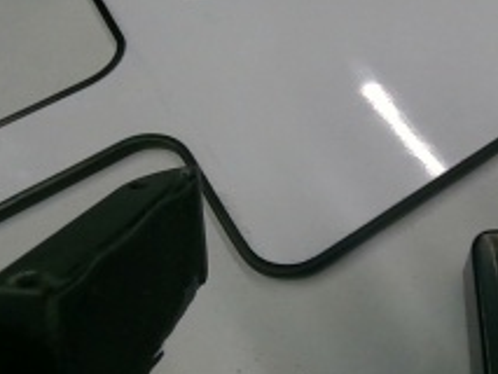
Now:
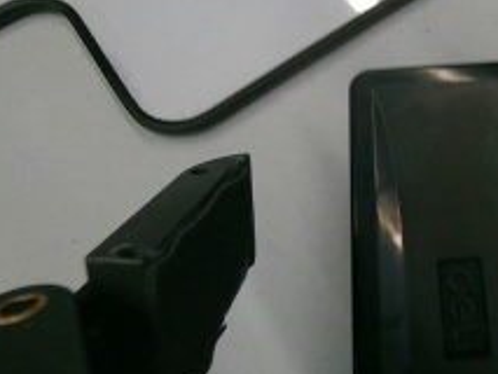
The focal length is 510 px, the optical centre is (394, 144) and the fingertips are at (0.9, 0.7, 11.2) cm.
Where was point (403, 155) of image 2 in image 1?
out of view
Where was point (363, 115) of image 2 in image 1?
[487, 275]
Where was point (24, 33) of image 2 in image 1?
[135, 168]
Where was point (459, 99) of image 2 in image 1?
out of view
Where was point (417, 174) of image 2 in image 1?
out of view
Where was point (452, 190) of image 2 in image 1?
out of view
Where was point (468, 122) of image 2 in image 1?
out of view
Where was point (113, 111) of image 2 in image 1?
[222, 250]
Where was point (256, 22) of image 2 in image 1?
[359, 167]
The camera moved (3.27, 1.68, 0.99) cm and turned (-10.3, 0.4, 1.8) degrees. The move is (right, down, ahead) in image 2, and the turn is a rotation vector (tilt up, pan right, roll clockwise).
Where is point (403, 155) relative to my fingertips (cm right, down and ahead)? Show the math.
Same point in image 1: out of view, so can't triangulate
Depth ≈ 12.5 cm
Right of the camera = (x − centre x) × depth / focal length = (403 − 394) × 12.5 / 510 = 0.2 cm
Down from the camera = (y − centre y) × depth / focal length = (155 − 144) × 12.5 / 510 = 0.3 cm
From the fingertips = (right, down, depth) − fingertips = (0.2, 0.3, 12.5) − (0.9, 0.7, 11.2) = (-0.7, -0.4, 1.3) cm
Between the fingers? maybe
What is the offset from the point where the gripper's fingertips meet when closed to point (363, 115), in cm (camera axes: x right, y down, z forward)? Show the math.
Same point in image 1: (487, 275)
Lens distortion: small
Corrected for the turn = (487, 275) rotated by (10.3, -0.4, -1.8) degrees = (483, 178)
Shift in x = 483 − 363 = 120 px
Pixels from centre = 483 − 394 = 89 px
Depth = (focal length × move right − pixels from centre × move ahead) / shift = (510 × 3.27 − 89 × 0.99) / 120 = (1667.7 − 88.11) / 120 = 1579.59 / 120 = 13.2 cm
Right of the camera = (x − centre x) × depth / focal length = (363 − 394) × 13.2 / 510 = -0.8 cm
Down from the camera = (y − centre y) × depth / focal length = (115 − 144) × 13.2 / 510 = -0.8 cm
From the fingertips = (right, down, depth) − fingertips = (-0.8, -0.8, 13.2) − (0.9, 0.7, 11.2) = (-1.7, -1.5, 2.0) cm
Between the fingers? no
